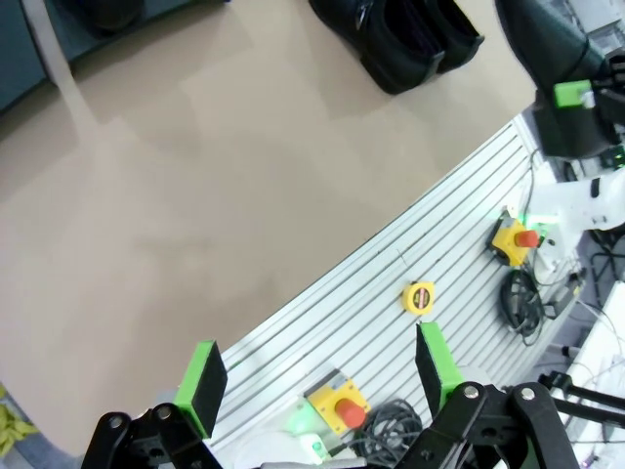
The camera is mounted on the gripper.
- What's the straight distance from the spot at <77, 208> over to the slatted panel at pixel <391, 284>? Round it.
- Approx. 20 inches.
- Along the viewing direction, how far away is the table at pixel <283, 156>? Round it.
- Approx. 16 inches.
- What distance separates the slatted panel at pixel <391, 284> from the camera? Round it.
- Approx. 25 inches.
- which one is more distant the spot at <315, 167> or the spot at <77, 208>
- The spot at <315, 167>.
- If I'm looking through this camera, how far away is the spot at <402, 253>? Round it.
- Approx. 25 inches.
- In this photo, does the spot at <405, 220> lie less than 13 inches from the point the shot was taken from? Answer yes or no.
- No.
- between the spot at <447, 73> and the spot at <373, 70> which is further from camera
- The spot at <447, 73>.
